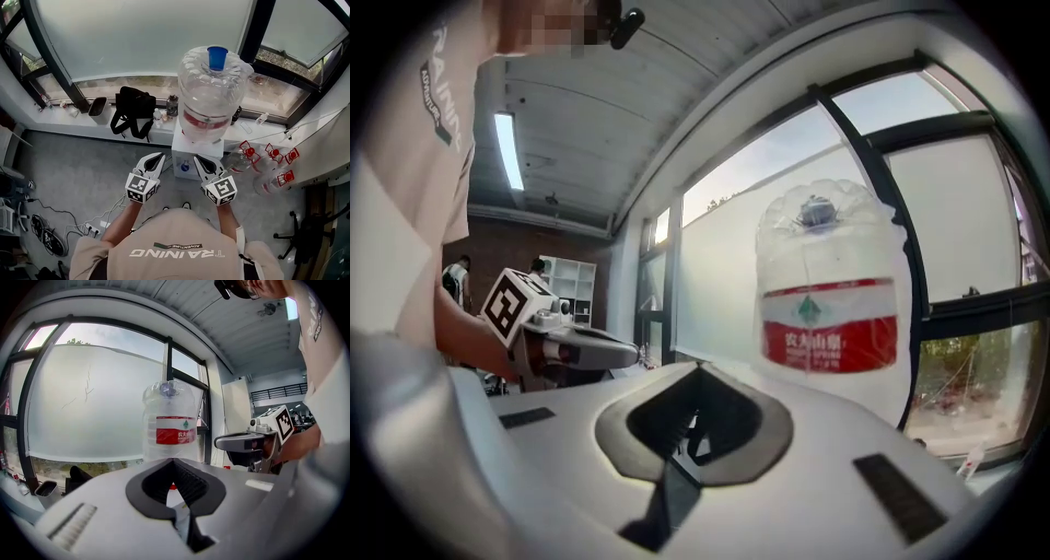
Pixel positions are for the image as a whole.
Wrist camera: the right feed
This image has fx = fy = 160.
Between the spot at pixel x=794, y=302 and the bottle at x=829, y=290, the more distant from the lens is the spot at pixel x=794, y=302.
Between the spot at pixel x=604, y=254 and the spot at pixel x=658, y=266, the nearer to the camera turns out to be the spot at pixel x=658, y=266.
The Euclidean distance from the spot at pixel x=747, y=177 to the bottle at x=829, y=290 measures 4.3 ft.
The actual distance between the spot at pixel x=816, y=151 and the spot at pixel x=604, y=254 is close to 11.2 ft.
The spot at pixel x=747, y=177 appears at a camera distance of 3.7 ft.
The range from the camera to the spot at pixel x=816, y=151 is 2.4 ft.
